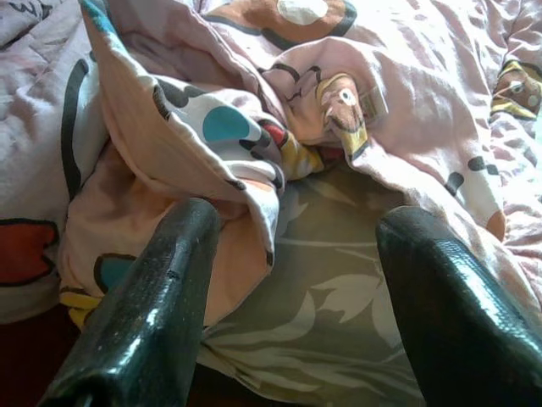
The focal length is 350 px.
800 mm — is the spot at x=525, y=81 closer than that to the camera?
Yes
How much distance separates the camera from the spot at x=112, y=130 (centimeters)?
Around 20.7 cm
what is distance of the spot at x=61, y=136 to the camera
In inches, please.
Around 9.4 in
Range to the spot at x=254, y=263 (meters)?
Around 0.205 m
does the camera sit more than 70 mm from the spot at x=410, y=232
Yes
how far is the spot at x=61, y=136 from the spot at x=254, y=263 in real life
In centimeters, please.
Around 16.4 cm
